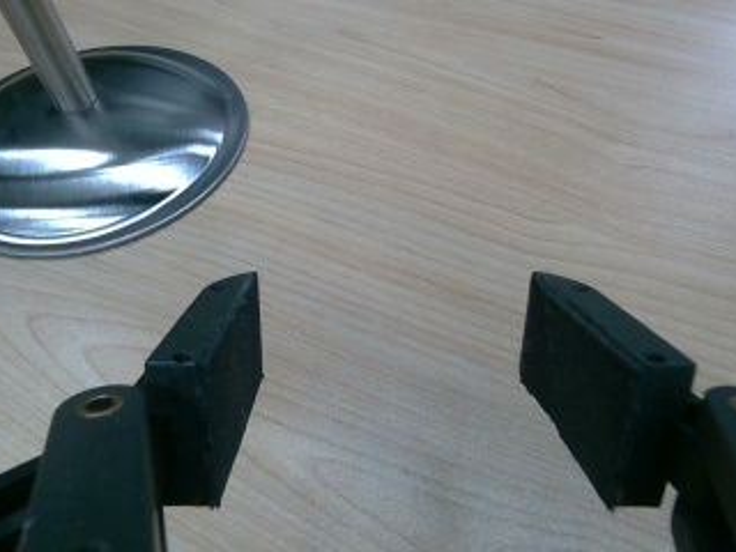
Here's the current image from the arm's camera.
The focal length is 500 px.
[request] How far is pixel <378, 47> from where the picture was taken? Tell me briefly.
[reply] About 28.2 centimeters from the camera.
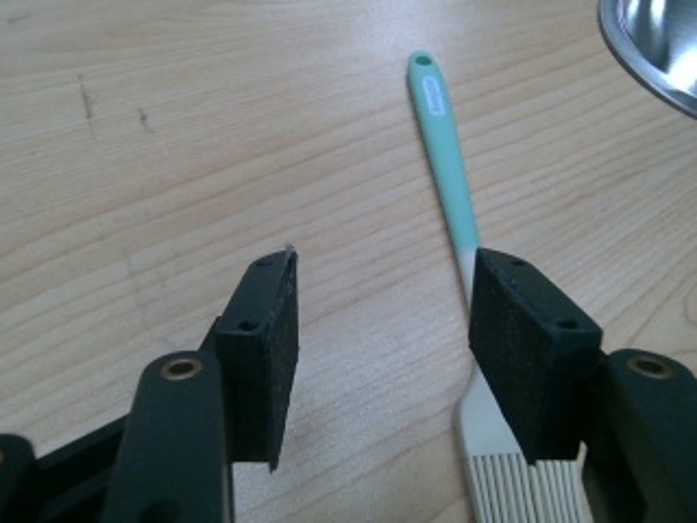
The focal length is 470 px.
[request] How far is pixel <96, 203> from where the picture was taken? Tell me briefly.
[reply] About 17.6 centimeters from the camera.
